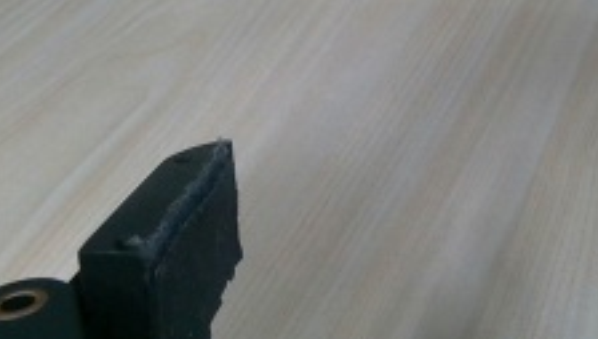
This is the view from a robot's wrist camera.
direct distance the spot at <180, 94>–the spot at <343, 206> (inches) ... 2.7
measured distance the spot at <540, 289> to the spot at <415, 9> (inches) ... 4.4
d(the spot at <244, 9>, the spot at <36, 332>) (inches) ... 6.7
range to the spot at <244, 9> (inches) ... 8.6
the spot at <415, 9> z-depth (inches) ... 8.2
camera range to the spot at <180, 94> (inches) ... 7.8
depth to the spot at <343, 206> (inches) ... 6.6
